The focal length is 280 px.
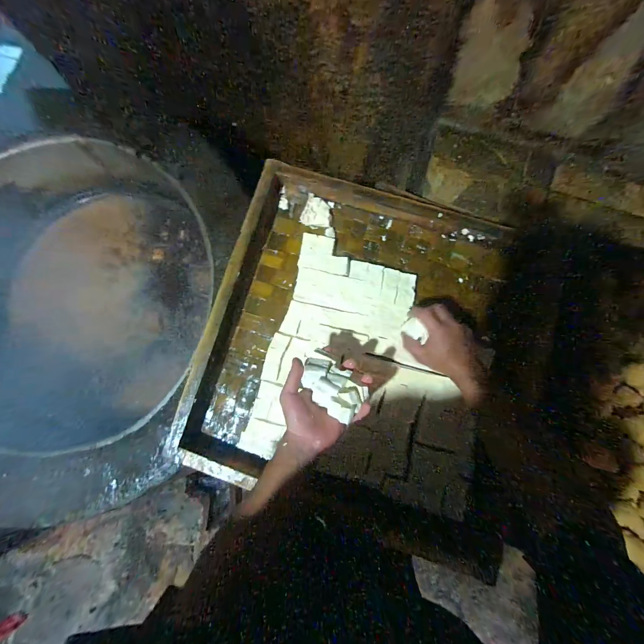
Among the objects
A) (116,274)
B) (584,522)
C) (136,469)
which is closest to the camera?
(584,522)

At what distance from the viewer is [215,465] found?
50.6 cm

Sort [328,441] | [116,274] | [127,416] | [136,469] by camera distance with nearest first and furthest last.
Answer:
[328,441] → [136,469] → [127,416] → [116,274]

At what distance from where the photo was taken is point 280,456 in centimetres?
39.7

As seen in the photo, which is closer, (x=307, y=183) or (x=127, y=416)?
(x=307, y=183)

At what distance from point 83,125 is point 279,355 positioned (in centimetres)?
89.0

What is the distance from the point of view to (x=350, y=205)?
596mm

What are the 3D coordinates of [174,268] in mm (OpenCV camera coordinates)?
(-498, -181, 939)

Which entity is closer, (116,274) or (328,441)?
(328,441)

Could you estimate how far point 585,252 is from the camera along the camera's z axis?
19.61 inches

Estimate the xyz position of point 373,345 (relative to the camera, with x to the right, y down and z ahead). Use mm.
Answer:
(100, 46, 540)

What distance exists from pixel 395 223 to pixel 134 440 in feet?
2.546

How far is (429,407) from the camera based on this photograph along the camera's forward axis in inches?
20.86

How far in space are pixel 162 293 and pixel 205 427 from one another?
1.852 feet

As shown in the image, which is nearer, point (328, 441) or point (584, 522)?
point (328, 441)

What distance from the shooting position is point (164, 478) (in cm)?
62.1

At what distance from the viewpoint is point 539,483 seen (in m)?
0.566

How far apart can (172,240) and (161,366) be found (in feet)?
1.389

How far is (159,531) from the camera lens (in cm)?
105.4

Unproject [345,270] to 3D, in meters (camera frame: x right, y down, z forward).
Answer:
(0.047, -0.105, 0.568)

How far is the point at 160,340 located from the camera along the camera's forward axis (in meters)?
0.901

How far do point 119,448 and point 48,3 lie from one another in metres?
1.033

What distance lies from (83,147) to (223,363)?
0.811 meters
